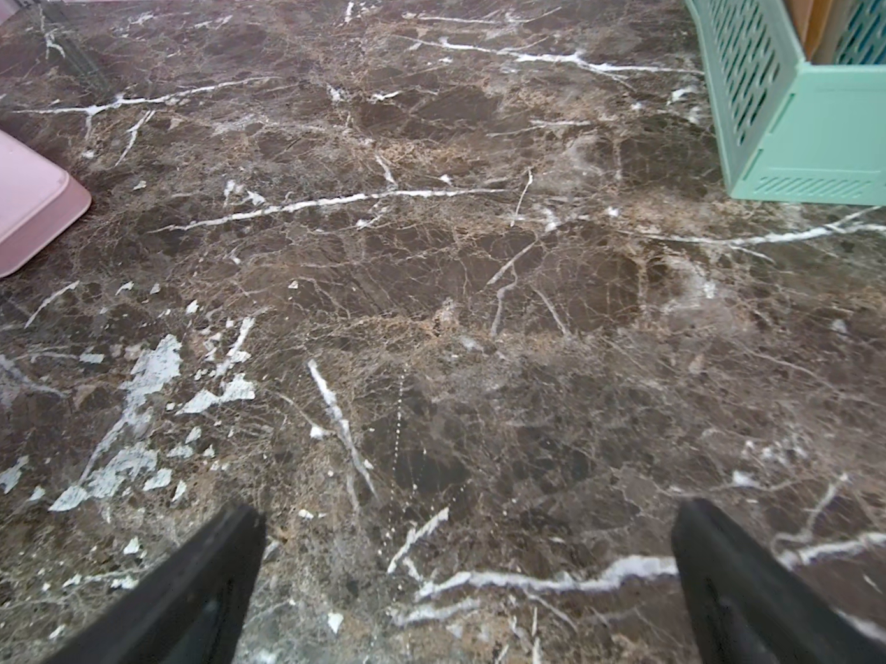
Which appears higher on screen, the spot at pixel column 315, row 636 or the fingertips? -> the fingertips
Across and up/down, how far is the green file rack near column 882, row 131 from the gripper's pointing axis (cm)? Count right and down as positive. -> (22.9, -5.2)
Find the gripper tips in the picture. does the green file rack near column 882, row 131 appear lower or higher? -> higher
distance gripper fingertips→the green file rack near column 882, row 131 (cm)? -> 29.9
